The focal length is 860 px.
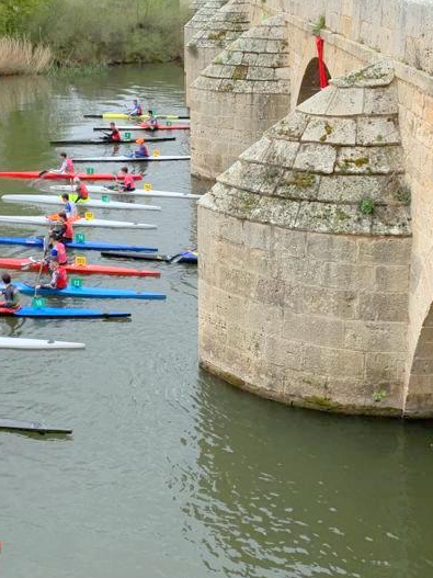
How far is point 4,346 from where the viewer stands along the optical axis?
12285 millimetres

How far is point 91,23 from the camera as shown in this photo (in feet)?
138

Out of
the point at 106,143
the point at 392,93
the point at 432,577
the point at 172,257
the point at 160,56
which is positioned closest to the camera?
the point at 432,577

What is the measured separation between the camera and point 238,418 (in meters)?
10.2

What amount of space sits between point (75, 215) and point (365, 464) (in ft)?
33.0

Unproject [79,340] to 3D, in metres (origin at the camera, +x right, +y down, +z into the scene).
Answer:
(-2.02, 0.75, 12.61)

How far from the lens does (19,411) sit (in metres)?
10.7

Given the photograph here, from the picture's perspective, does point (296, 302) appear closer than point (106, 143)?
Yes

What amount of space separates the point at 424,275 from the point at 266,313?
193 centimetres

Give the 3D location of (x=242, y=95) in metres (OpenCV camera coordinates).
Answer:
(0.59, -4.31, 18.98)

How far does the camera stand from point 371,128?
973 cm

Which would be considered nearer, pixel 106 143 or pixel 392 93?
pixel 392 93

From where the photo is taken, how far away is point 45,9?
4054 centimetres

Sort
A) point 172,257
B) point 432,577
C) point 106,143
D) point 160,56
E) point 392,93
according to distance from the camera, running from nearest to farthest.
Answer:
point 432,577 < point 392,93 < point 172,257 < point 106,143 < point 160,56

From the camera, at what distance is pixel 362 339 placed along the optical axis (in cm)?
973

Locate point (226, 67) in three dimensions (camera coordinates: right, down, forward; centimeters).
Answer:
(23, -506, 1937)

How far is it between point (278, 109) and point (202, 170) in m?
3.00

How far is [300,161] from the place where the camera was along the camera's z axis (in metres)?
9.86

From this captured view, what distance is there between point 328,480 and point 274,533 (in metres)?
0.98

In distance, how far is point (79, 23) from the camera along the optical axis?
4173 cm

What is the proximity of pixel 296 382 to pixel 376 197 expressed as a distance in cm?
232

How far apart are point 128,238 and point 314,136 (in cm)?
807

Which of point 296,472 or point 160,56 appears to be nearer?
point 296,472
